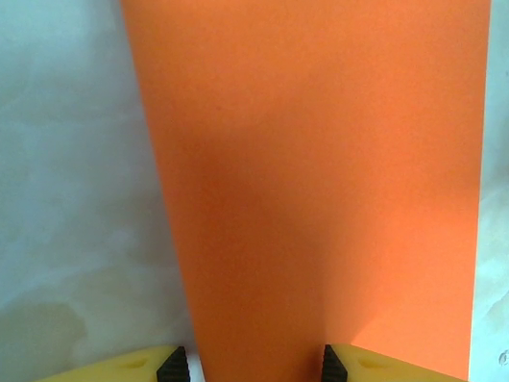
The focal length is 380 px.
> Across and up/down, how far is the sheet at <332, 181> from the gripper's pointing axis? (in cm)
right by 1.9, then up by 4.1
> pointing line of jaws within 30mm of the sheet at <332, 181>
No
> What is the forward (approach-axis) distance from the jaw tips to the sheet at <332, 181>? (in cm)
1.6
